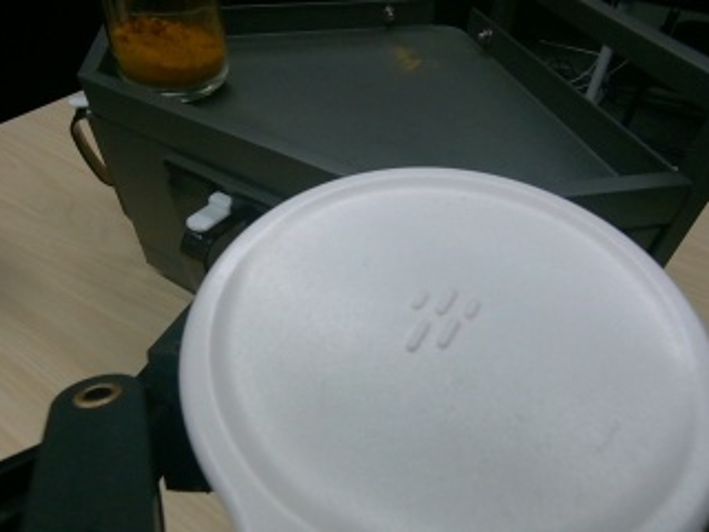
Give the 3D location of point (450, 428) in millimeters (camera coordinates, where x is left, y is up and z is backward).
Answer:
(-13, -21, -63)

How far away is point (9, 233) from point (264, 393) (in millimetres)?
390

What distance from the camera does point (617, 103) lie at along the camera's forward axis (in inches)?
85.73

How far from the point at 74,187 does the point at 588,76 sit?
253.6 centimetres

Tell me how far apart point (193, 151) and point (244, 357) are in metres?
0.173

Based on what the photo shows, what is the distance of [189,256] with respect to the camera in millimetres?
216

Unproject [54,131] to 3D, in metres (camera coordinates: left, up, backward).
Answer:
(0.292, 0.131, -0.474)

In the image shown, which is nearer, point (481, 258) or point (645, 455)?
point (645, 455)

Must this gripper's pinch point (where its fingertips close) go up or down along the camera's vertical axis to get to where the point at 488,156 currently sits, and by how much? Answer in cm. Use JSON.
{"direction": "up", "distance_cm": 5.9}

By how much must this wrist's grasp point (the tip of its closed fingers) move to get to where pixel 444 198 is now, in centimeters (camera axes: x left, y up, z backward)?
(-0.5, 1.9, 2.2)

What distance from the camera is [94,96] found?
0.241 m

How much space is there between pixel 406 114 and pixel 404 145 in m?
0.032

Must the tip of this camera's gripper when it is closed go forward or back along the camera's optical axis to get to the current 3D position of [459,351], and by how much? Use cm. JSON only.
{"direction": "back", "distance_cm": 4.1}

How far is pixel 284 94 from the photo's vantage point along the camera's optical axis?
270 millimetres

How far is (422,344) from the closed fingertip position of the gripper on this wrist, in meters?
0.041

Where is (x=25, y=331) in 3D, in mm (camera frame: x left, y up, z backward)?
(203, -40, -301)

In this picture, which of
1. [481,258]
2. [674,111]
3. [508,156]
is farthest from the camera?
[674,111]

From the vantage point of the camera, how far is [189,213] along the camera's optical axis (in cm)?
24.7

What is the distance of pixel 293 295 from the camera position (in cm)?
7.8

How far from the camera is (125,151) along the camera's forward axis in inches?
10.15

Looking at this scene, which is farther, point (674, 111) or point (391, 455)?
point (674, 111)

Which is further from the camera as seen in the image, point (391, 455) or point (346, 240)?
point (346, 240)

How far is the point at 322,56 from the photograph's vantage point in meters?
0.313

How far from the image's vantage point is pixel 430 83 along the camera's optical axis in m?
0.286

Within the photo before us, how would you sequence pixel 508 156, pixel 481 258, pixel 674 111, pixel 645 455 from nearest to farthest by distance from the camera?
pixel 645 455
pixel 481 258
pixel 508 156
pixel 674 111

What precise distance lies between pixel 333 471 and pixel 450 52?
320 mm
